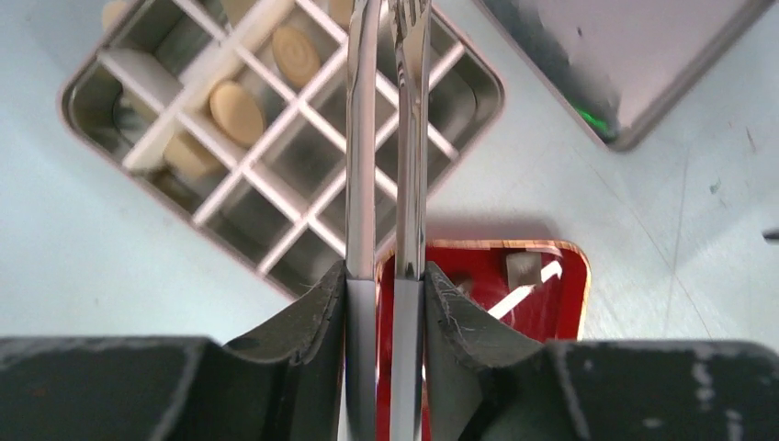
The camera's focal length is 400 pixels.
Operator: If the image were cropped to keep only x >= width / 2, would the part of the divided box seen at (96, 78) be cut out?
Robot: Yes.
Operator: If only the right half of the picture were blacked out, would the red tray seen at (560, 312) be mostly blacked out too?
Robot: Yes.
